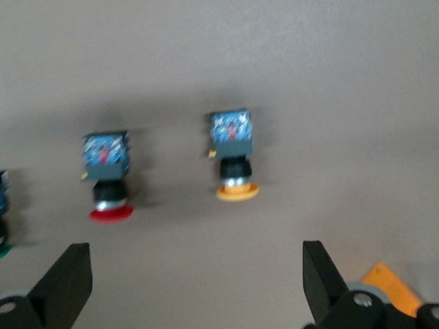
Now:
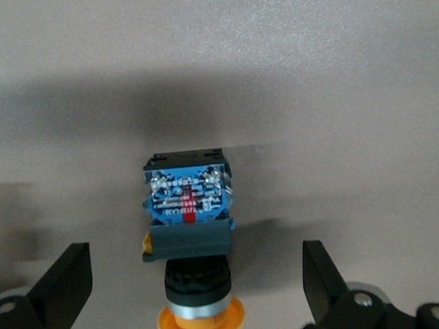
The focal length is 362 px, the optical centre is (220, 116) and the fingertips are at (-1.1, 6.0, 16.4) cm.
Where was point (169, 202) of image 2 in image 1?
[223, 130]
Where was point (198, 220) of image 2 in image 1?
[236, 138]
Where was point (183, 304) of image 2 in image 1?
[229, 178]
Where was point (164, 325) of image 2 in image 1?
[218, 193]
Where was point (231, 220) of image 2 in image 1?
[252, 141]
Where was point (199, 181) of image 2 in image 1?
[237, 119]
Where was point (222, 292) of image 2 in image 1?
[247, 173]
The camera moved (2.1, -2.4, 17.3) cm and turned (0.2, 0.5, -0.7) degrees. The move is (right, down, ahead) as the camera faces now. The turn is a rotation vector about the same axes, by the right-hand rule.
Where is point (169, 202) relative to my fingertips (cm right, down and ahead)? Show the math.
Same point in image 1: (223, 130)
Lens distortion: small
With the camera's turn undone = (223, 130) rotated by (-0.2, -0.5, 0.7) degrees = (220, 131)
Disparity in y = 131 − 202 = -71 px
Pixels from centre = 131 − 116 = 15 px
Depth = (focal length × move down − pixels from centre × move ahead) ÷ disparity = (362 × (-2.4) − 15 × 17.3) ÷ (-71) = (-868.8 − 259.5) ÷ (-71) = -1128.3 ÷ (-71) = 15.9 cm
Right of the camera = (x − centre x) × depth ÷ focal length = (169 − 220) × 15.9 ÷ 362 = -2.2 cm
Down from the camera = (y − centre y) × depth ÷ focal length = (202 − 116) × 15.9 ÷ 362 = 3.8 cm
Offset = (right, down, depth) − fingertips = (-2.2, 3.8, 15.9) − (-1.1, 6.0, 16.4) = (-1.1, -2.2, -0.5) cm
Between the fingers? no
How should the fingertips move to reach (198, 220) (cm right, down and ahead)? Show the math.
Same point in image 1: (236, 138)
Lens distortion: small
With the camera's turn undone = (236, 138) rotated by (-0.2, -0.5, 0.7) degrees = (233, 139)
Disparity in y = 139 − 220 = -81 px
Pixels from centre = 139 − 116 = 23 px
Depth = (focal length × move down − pixels from centre × move ahead) ÷ disparity = (362 × (-2.4) − 23 × 17.3) ÷ (-81) = (-868.8 − 397.9) ÷ (-81) = -1266.7 ÷ (-81) = 15.6 cm
Right of the camera = (x − centre x) × depth ÷ focal length = (198 − 220) × 15.6 ÷ 362 = -0.9 cm
Down from the camera = (y − centre y) × depth ÷ focal length = (220 − 116) × 15.6 ÷ 362 = 4.5 cm
Offset = (right, down, depth) − fingertips = (-0.9, 4.5, 15.6) − (-1.1, 6.0, 16.4) = (0.2, -1.5, -0.8) cm
Between the fingers? maybe
